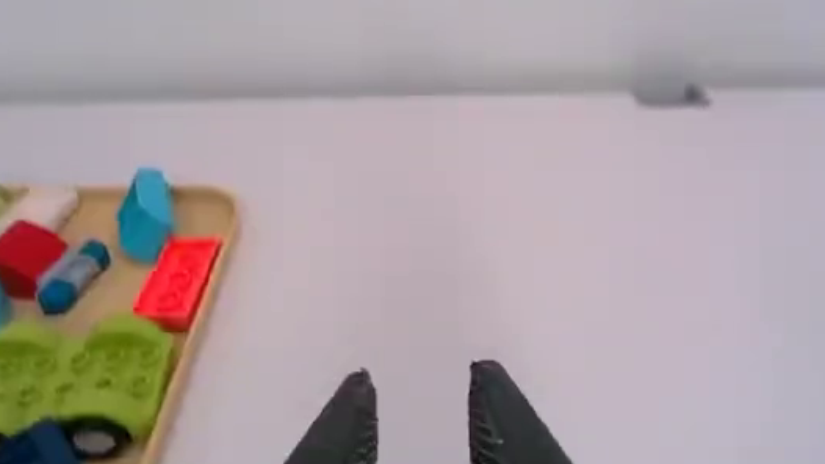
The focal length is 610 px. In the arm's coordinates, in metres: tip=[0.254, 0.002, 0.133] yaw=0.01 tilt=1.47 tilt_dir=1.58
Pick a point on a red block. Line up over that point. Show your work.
Red block: at (179, 279)
Where the gripper would land: below the picture
Gap right in the picture ≈ -0.139 m
Gap up in the picture ≈ 0.200 m
Picture right, in the arm's axes = (cos(yaw), sin(yaw)) = (cos(0.01), sin(0.01)) = (1.000, 0.010)
Picture up, in the arm's axes = (-sin(yaw), cos(yaw)) = (-0.010, 1.000)
Move = gap right × picture right + gap up × picture up = -0.139 × (1.000, 0.010) + 0.200 × (-0.010, 1.000) = (-0.141, 0.199) m
New position = tip + move = (0.254, 0.002) + (-0.141, 0.199) = (0.113, 0.201) m
Distance to move = √((-0.141)² + 0.199²) = 0.244 m
Already lined up (within 0.02 m)? 0.244 ≥ 0.02, so no
